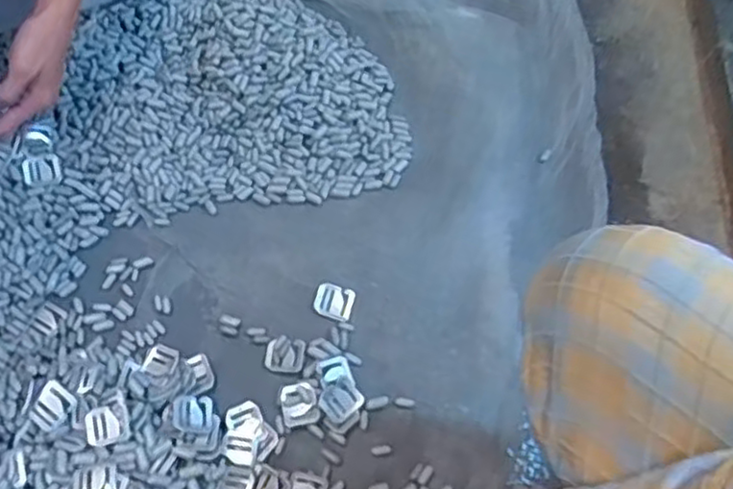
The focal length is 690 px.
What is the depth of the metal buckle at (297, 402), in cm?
59.6
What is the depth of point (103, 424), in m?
0.57
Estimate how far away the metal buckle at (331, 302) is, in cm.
64.6
